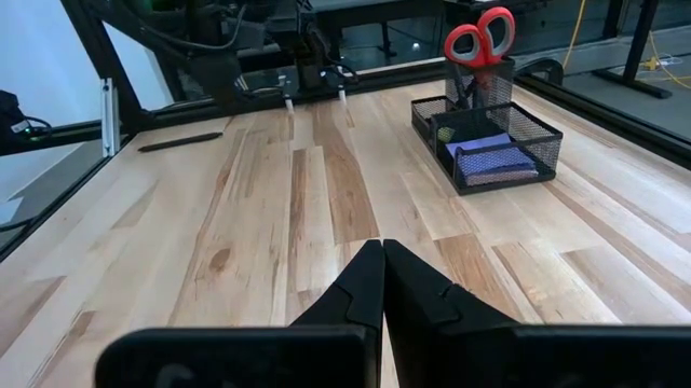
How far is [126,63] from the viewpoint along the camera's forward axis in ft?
2.04

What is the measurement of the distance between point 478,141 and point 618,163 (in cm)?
14.8

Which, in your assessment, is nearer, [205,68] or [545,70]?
[205,68]

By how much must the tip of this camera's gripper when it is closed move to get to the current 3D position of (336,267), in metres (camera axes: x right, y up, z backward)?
(-0.023, -0.045, -0.191)

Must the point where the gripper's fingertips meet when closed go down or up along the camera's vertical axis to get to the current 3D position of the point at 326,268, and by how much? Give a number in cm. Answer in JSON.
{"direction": "down", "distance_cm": 4.6}

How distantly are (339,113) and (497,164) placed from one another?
0.32 meters

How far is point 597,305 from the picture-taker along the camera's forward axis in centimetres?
24.0

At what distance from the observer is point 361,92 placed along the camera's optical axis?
2.280 ft

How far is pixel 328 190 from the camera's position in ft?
1.33

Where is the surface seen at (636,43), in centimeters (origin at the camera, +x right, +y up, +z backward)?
(215.7, 113.8, -260.1)

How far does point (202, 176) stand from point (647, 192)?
508 millimetres

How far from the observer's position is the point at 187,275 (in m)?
0.32

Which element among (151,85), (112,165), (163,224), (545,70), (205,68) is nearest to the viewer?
(163,224)

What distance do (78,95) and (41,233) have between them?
7.894ft

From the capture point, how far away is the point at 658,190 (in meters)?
0.33

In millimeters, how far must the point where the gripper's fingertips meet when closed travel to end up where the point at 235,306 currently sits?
210

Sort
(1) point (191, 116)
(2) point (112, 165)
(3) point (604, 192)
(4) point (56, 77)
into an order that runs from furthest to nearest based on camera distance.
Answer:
(4) point (56, 77) → (1) point (191, 116) → (2) point (112, 165) → (3) point (604, 192)

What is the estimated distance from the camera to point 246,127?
60.5 centimetres

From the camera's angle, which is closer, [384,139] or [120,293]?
[120,293]

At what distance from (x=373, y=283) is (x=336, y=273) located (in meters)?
0.23

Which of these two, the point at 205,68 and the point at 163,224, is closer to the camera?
the point at 163,224

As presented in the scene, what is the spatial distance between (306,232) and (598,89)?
3.16 m

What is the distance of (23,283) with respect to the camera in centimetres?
33.0

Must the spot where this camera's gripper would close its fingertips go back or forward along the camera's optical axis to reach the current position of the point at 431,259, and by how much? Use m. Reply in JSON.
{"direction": "forward", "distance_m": 0.186}

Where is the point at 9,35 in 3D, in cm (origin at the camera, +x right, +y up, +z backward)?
(-186.3, 87.0, -189.2)

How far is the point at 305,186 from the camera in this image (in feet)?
1.37

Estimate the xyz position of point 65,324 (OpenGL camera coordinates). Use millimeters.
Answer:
(-234, -108, -283)
